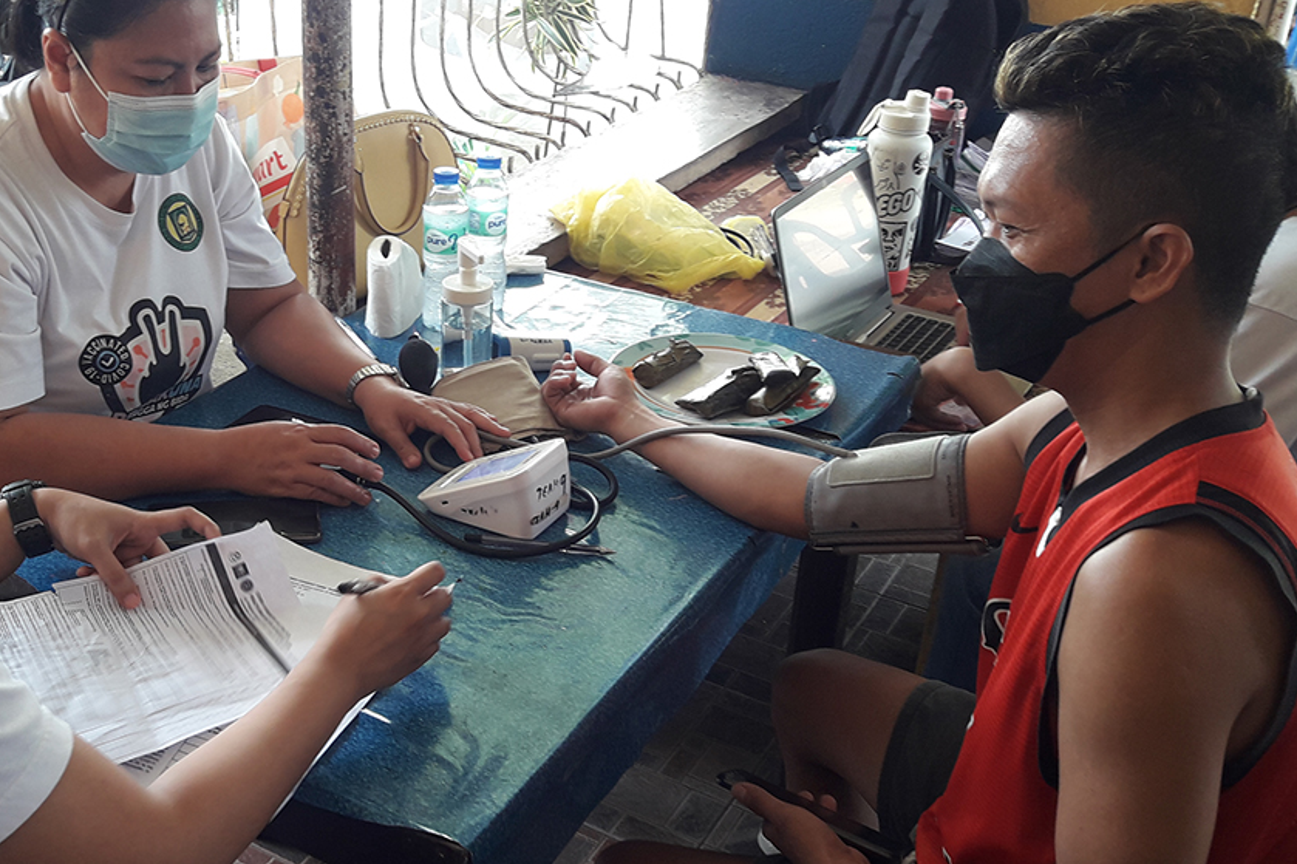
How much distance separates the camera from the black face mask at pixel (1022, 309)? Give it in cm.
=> 118.1
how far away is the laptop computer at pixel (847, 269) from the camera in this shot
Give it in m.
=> 1.962
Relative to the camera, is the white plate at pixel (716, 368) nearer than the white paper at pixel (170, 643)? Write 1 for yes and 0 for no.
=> 0
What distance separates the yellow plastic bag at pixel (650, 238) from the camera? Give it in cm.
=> 216.0
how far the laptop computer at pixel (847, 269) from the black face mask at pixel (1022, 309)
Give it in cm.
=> 79.9
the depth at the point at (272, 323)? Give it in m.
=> 1.687
